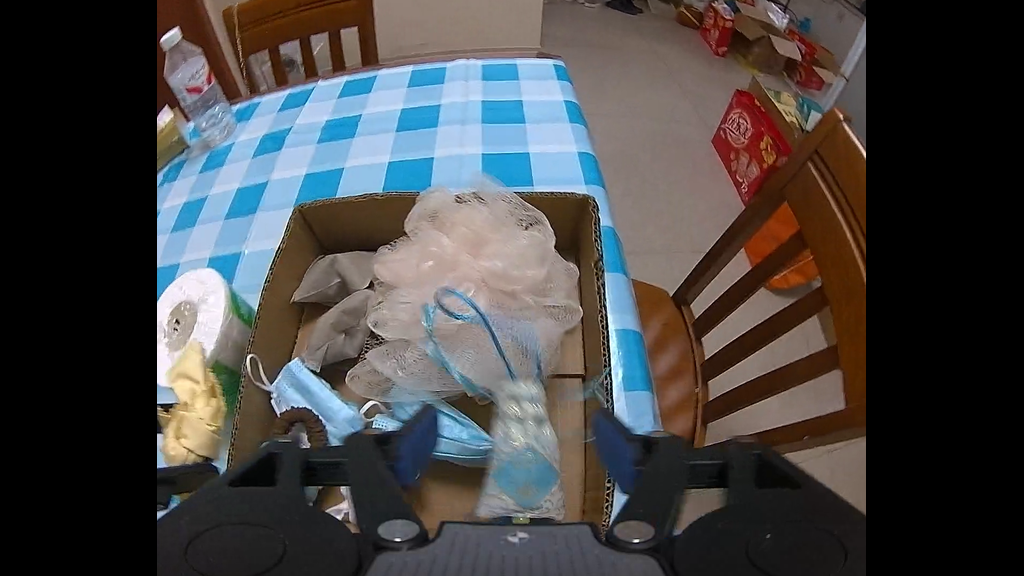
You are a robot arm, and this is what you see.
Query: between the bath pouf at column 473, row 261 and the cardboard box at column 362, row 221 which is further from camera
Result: the cardboard box
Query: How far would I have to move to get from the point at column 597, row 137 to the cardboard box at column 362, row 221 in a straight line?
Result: 151.9cm
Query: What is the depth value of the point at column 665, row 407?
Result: 65.9cm
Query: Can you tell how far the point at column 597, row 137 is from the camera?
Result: 163.2cm
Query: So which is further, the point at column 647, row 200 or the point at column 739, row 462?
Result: the point at column 647, row 200
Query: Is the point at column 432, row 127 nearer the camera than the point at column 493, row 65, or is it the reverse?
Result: the point at column 432, row 127
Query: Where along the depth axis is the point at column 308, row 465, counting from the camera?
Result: 7.5cm
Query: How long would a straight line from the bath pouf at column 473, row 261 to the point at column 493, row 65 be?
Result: 48.1cm
